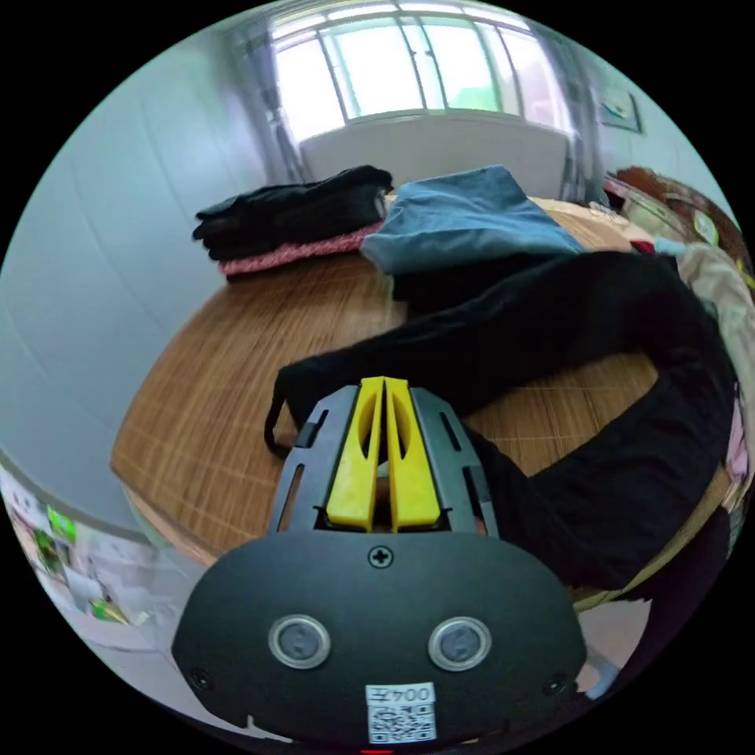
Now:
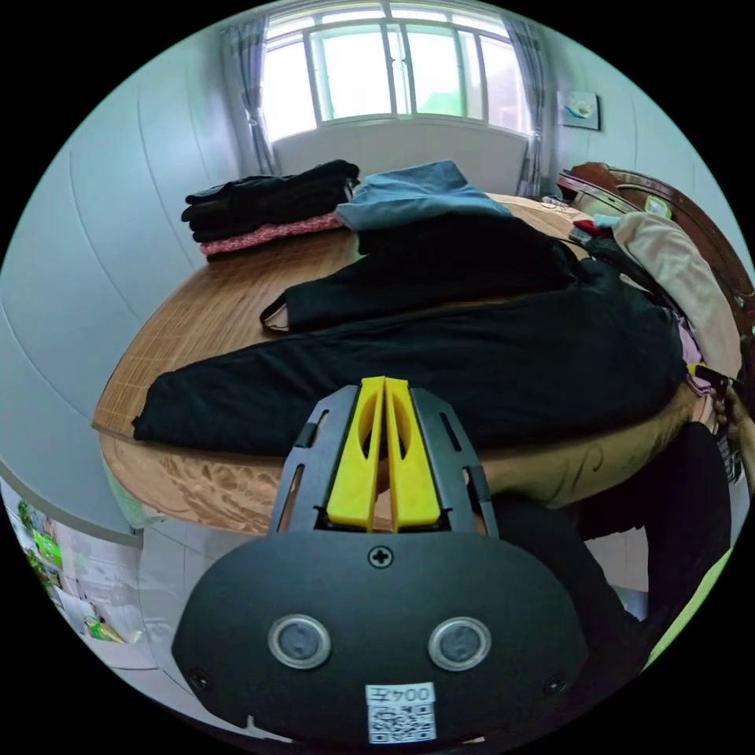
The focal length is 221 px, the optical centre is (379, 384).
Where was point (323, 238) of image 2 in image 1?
[352, 262]
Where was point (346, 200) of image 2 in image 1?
[378, 217]
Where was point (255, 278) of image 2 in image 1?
[272, 316]
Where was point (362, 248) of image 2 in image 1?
[397, 294]
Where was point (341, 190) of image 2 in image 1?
[371, 204]
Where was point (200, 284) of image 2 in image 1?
[217, 312]
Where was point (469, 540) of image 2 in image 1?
on the gripper
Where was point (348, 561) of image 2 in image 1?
on the gripper
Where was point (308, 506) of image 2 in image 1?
on the gripper
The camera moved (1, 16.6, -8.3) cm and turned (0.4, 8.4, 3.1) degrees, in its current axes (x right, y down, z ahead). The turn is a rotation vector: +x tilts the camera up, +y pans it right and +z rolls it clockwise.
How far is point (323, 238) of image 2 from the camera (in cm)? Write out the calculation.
In image 1: (352, 262)
Lens distortion: too large to triangulate
Depth by eye ≈ 72.0 cm
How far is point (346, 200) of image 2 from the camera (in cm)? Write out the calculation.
In image 1: (378, 217)
Lens distortion: too large to triangulate
Depth by eye ≈ 64.5 cm
